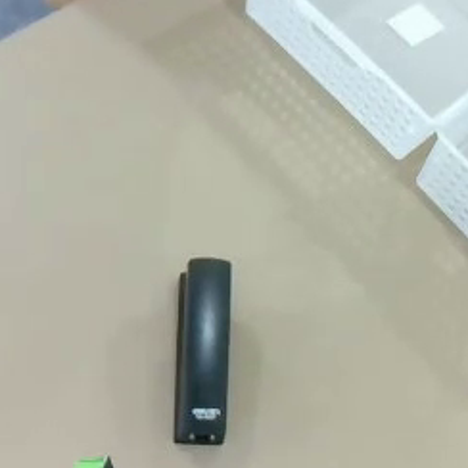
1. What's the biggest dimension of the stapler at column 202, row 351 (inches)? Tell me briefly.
It's about 4.6 in long.
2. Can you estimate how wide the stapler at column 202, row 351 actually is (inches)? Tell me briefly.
My estimate is 1.3 in.
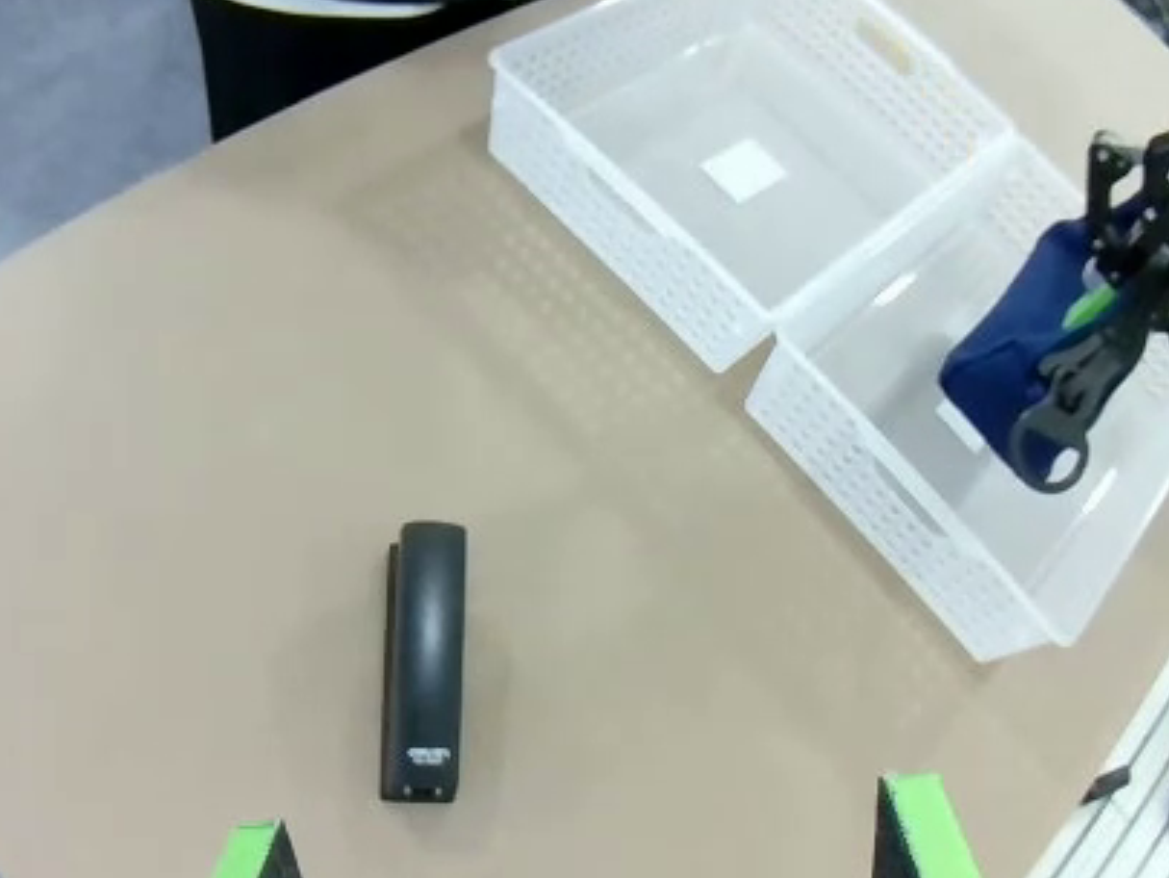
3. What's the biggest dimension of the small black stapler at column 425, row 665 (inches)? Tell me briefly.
It's about 4.6 in long.
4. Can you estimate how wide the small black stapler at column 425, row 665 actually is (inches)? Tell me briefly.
My estimate is 1.3 in.
